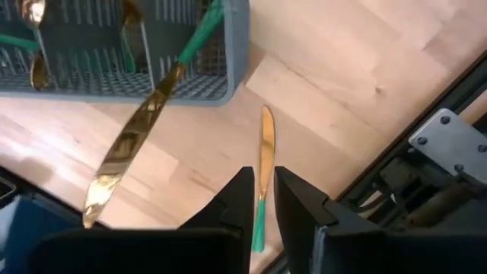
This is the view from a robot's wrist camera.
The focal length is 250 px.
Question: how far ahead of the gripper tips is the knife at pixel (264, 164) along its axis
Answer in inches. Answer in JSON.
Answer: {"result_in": 8.2}

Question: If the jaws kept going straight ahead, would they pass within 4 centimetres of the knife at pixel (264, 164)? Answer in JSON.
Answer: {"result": false}

